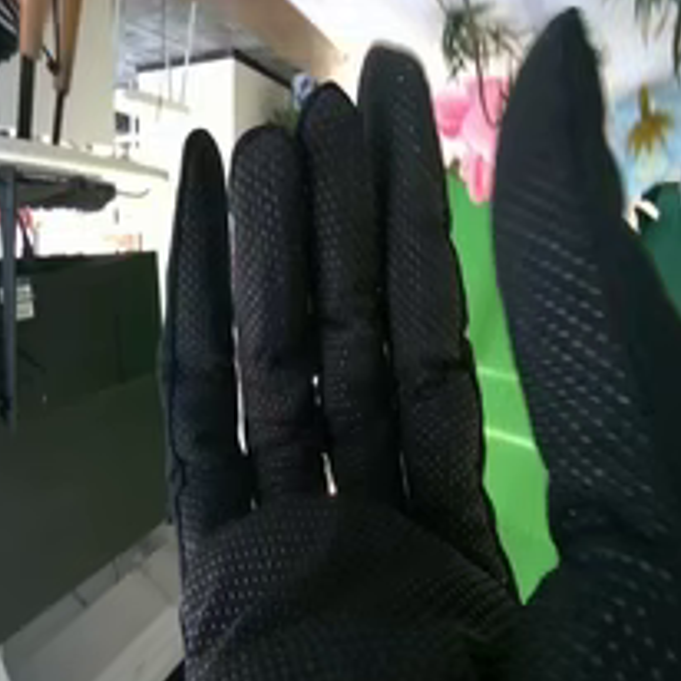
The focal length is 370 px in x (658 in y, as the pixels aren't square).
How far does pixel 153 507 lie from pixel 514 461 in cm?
116.0

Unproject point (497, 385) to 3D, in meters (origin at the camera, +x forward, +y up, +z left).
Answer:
(1.342, -0.091, -0.565)

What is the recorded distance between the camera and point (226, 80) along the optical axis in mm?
2597

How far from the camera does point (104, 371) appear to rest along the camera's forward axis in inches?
29.08

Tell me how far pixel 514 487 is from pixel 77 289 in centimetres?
134.5

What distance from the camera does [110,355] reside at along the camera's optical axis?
749 millimetres

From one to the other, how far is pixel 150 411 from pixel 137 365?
0.211 feet

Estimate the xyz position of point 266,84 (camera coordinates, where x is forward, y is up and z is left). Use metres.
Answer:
(2.829, 1.097, 0.567)

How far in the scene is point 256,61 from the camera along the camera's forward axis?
9.096 ft

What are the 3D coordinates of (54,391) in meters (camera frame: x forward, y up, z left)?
(0.675, -0.053, 0.521)

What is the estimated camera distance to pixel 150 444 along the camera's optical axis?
81.5cm

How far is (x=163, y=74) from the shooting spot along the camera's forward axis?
271.3 centimetres

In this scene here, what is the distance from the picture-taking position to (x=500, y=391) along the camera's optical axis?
134.0 centimetres

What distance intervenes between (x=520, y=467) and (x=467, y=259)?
1.509ft

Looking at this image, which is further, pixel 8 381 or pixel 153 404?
pixel 153 404

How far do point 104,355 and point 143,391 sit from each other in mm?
92

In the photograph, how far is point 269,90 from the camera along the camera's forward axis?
2.85 m

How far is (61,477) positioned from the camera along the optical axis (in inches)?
26.80

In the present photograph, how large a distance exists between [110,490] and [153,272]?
10.63 inches
